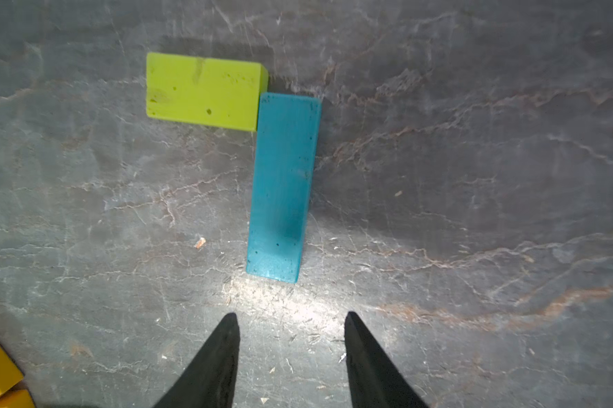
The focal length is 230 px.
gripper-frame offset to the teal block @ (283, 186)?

In the gripper frame, the offset from the fingertips to the teal block @ (283, 186) is 0.006 m left, 0.041 m up and 0.046 m forward.

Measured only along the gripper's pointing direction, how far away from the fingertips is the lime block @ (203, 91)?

About 0.063 m.

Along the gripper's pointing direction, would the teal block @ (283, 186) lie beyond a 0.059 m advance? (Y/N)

N.

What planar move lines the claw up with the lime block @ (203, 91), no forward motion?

Needs 0.046 m left and 0.082 m up to point at the lime block @ (203, 91).

